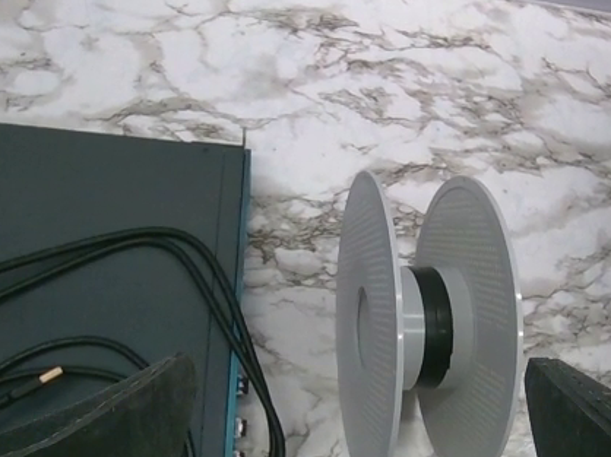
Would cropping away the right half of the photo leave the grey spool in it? no
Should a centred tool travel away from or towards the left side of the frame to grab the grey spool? away from
